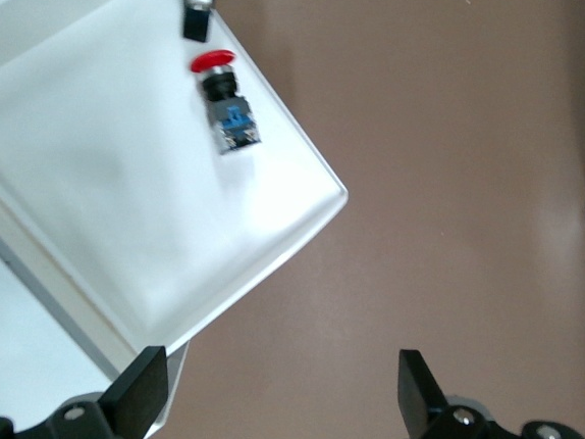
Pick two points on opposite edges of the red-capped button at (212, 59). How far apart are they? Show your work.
Real size ≈ 3.6 cm
Endpoints: (191, 66), (233, 53)
Size in the image = √((233 - 191)² + (66 - 53)²) = 44 px
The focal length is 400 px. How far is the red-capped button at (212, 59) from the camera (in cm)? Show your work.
Distance from the camera = focal length × real size / size in the image = 400 × 3.6 / 44 = 32.7 cm
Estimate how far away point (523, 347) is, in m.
0.56
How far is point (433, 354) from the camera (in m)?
0.54
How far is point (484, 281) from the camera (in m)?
0.55
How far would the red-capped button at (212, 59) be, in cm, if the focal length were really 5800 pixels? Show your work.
Distance from the camera = focal length × real size / size in the image = 5800 × 3.6 / 44 = 474.5 cm
